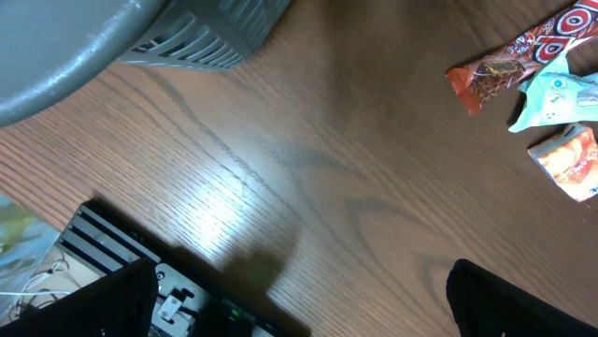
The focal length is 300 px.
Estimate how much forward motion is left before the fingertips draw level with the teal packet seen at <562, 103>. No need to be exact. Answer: Approx. 21 centimetres.
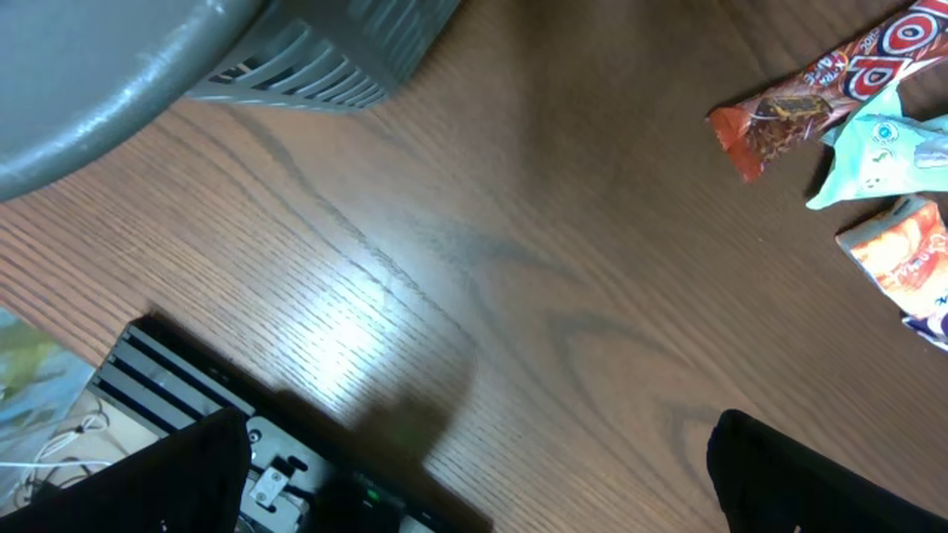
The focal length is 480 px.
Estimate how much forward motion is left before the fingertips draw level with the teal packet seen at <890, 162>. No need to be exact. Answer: Approx. 21 centimetres.
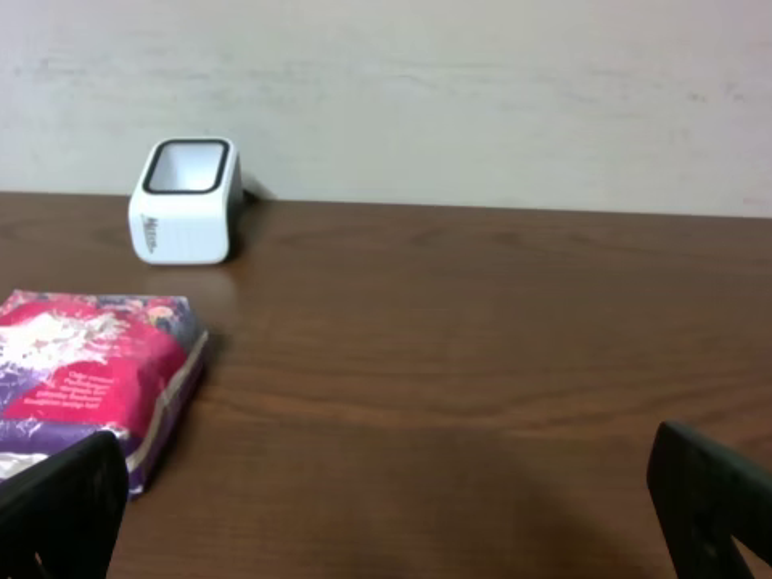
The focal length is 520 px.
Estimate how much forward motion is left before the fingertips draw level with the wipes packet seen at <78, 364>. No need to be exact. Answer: Approx. 16 centimetres.
